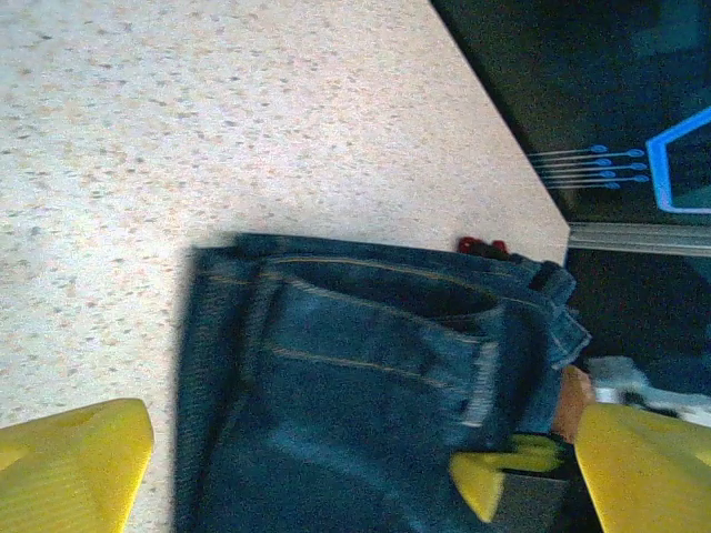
Depth reading at the spot at pixel (606,506) (centimeters)? No need to be exact. Format: JSON
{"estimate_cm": 8}
depth of the spot at pixel (111,489)
I need it in centimeters. No need to be exact. Format: JSON
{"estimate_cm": 8}
Distance to the spot at pixel (472,66) exceeds distance to the spot at pixel (389,513) by how much (centimeters)? No need to be exact. Format: JSON
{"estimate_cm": 20}
the camera and the spot at pixel (454,17) less than 90 cm apart? Format: JSON
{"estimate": true}
Looking at this photo, what's the depth of the spot at pixel (633,27) (centimeters)? No need to be exact. Format: JSON
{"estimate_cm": 37}
the camera and the spot at pixel (218,264) more than 54 cm apart? Format: JSON
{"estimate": false}
